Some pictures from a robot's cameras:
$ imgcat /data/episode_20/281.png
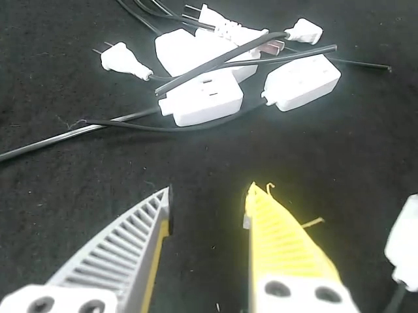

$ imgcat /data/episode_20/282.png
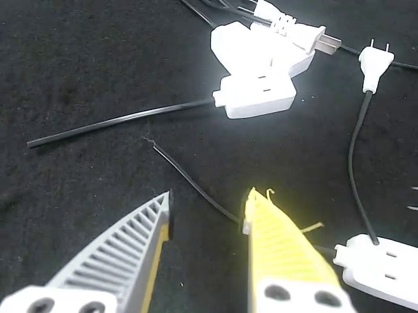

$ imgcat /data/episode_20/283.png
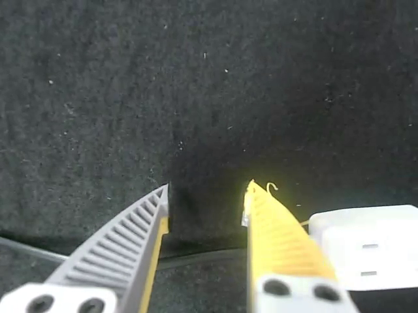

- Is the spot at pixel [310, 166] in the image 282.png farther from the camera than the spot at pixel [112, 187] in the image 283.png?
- yes
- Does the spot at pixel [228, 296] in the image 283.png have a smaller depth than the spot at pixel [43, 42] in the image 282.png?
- yes
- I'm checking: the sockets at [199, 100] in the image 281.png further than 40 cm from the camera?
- no
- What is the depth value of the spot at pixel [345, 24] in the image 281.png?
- 28.0 cm
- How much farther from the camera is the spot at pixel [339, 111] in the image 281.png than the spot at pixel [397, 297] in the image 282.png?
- 7.1 cm
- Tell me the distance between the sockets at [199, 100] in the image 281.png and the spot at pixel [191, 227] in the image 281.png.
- 8.2 cm
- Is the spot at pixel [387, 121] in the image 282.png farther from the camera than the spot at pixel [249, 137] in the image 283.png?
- yes
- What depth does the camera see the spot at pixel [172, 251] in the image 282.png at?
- 17.7 cm
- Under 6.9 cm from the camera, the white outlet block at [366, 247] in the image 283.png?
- no
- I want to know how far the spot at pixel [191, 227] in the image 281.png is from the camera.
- 17.4 cm
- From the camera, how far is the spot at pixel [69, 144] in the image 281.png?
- 19.6 cm
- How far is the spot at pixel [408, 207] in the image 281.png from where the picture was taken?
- 17.0 cm
